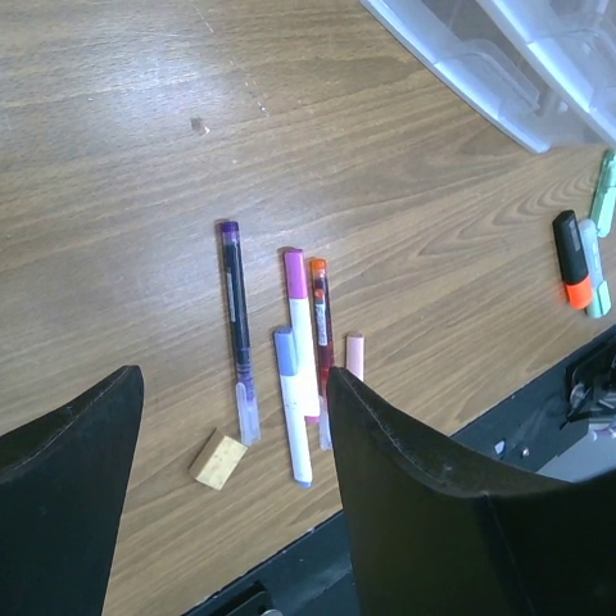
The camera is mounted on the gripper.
The pen at x=318, y=266, left of the hand or right of it?
Answer:
right
Is the tan eraser positioned less than 29 centimetres from the arm's fingertips? (yes/no)
Answer:
yes
Would the gripper have to move left or right to meet the marker at x=284, y=336?
Answer:
right
Project the fingertip-to-marker at x=284, y=336 vector onto the approach axis: how long is it? In cm, please. A rough figure will do.
Answer:
11 centimetres
